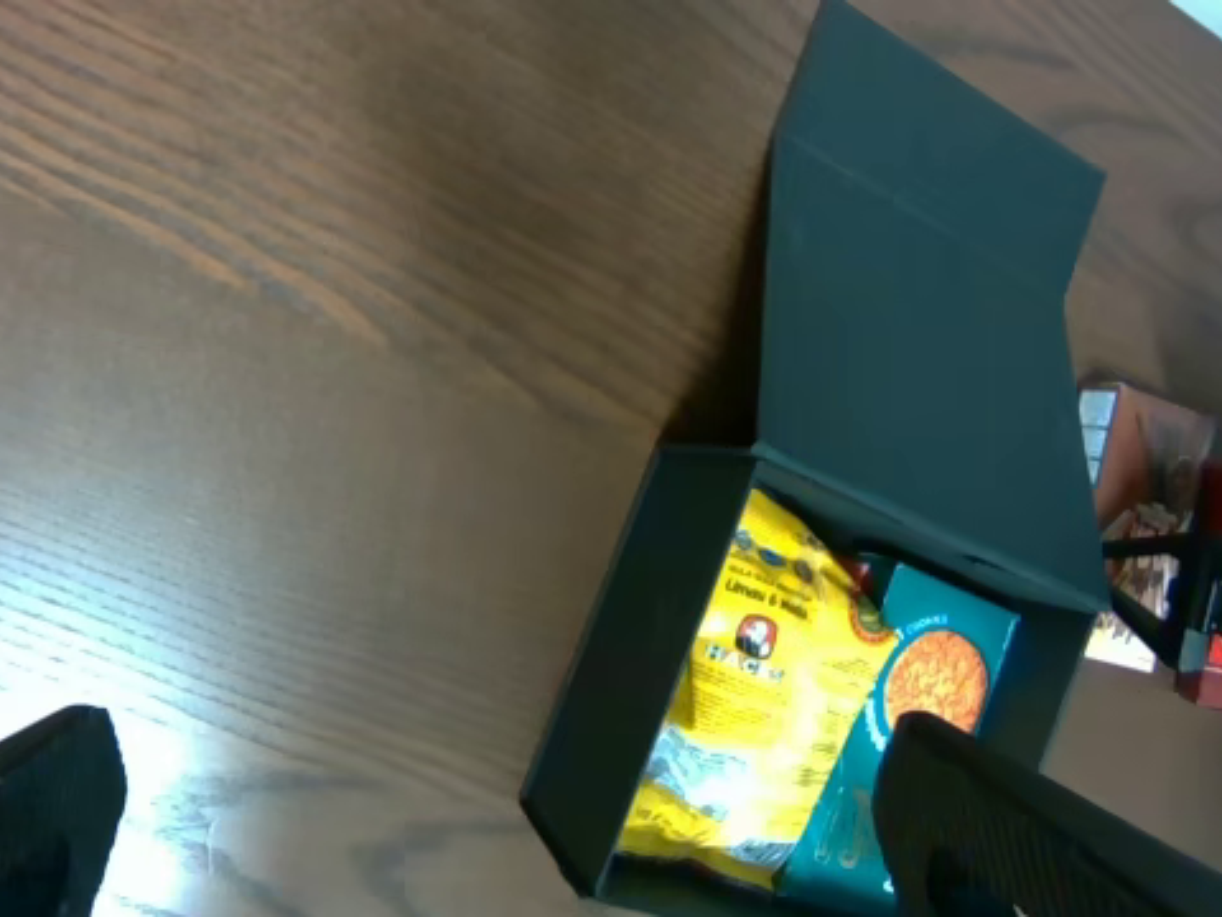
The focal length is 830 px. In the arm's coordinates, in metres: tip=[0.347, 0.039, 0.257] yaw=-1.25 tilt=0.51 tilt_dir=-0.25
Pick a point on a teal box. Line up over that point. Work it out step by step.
Teal box: pixel (953, 627)
Spot straight below the gripper: (306, 520)
Error right in the image ≈ 0.292 m
Error up in the image ≈ -0.052 m
Image right, in the arm's axes = (cos(yaw), sin(yaw)) = (cos(-1.25), sin(-1.25)) = (0.315, -0.949)
Image up, in the arm's axes = (-sin(yaw), cos(yaw)) = (0.949, 0.315)
Move = error right * image right + error up * image up = 0.292 * (0.315, -0.949) + (-0.052) * (0.949, 0.315) = (0.043, -0.293) m
Goal = tip + move = (0.347, 0.039) + (0.043, -0.293) = (0.390, -0.254) m
Distance to move = sqrt(0.043^2 + (-0.293)^2) = 0.296 m
Lined up before moving (within 0.02 m)? 0.296 >= 0.02, so no
